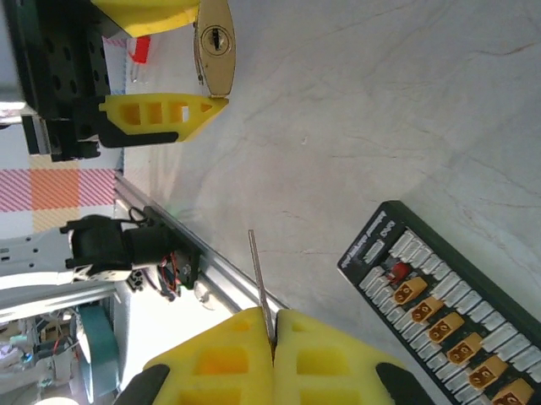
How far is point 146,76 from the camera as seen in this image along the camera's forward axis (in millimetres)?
569

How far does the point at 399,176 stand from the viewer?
230 millimetres

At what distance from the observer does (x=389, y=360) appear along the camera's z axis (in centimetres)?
6.5

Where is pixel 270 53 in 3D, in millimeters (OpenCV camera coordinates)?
(4, -147, 322)

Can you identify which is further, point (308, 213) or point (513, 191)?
point (308, 213)

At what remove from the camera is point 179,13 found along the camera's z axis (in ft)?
0.55

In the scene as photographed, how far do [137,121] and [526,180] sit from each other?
0.673ft

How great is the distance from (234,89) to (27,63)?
24.6 cm

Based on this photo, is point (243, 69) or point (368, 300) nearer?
point (368, 300)

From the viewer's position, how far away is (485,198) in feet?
0.62

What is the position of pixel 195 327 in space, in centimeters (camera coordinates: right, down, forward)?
(-10.5, 18.4, 49.1)

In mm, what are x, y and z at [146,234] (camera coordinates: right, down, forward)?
(-179, 47, 495)

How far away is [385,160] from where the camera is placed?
0.775 ft

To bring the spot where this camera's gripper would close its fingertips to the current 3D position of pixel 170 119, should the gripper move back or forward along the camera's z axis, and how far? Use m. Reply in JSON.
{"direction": "forward", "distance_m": 0.079}

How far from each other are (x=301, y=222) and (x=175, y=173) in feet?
0.90

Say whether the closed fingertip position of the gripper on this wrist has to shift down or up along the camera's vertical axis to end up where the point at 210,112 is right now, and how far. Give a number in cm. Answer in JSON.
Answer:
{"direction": "up", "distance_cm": 8.4}

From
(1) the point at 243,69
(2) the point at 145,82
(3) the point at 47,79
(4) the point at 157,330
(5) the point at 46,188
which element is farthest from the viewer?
(5) the point at 46,188

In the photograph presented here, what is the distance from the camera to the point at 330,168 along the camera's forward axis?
0.28 meters

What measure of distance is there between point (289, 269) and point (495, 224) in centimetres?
18.2

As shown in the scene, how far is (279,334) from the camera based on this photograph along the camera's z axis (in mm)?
76

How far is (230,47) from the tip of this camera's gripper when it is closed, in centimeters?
12.9

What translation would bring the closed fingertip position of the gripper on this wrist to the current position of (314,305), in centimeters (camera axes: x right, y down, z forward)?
(4.2, 5.8, 20.8)

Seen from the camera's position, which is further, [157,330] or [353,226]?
[157,330]

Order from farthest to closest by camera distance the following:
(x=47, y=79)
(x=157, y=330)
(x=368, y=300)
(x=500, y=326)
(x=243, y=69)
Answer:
(x=157, y=330) → (x=243, y=69) → (x=368, y=300) → (x=500, y=326) → (x=47, y=79)

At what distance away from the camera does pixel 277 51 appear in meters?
0.31

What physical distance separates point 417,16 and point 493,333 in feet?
0.64

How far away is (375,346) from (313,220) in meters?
0.11
